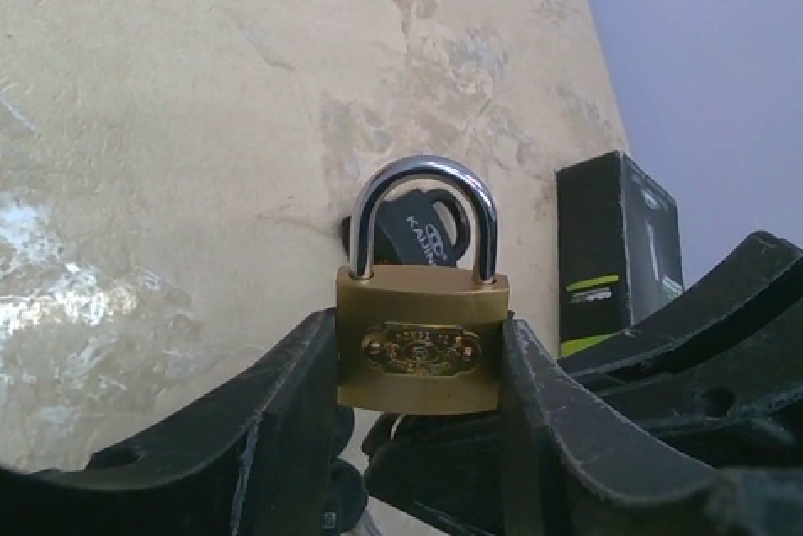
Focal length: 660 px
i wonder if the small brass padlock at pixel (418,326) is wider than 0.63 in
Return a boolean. True
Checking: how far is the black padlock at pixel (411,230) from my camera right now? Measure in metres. 0.320
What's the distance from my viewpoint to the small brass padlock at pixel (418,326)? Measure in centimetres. 14.1
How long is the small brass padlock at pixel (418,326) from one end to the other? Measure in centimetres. 5.7
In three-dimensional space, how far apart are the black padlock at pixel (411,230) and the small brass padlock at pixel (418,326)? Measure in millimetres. 180
